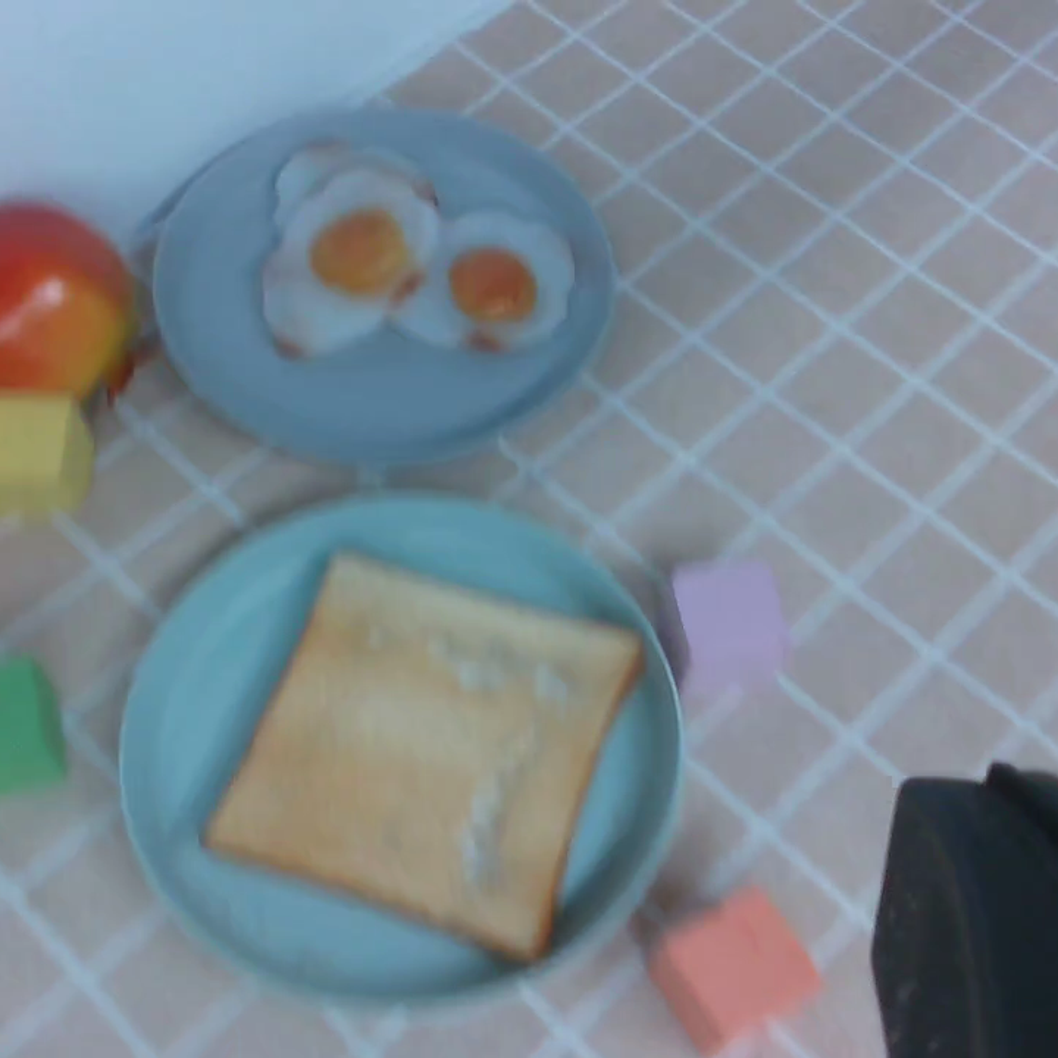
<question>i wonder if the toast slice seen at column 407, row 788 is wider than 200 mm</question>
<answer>no</answer>
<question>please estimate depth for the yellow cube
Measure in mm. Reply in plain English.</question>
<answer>About 472 mm from the camera.</answer>
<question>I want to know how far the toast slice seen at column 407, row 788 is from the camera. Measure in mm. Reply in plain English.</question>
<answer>Somewhere near 430 mm.</answer>
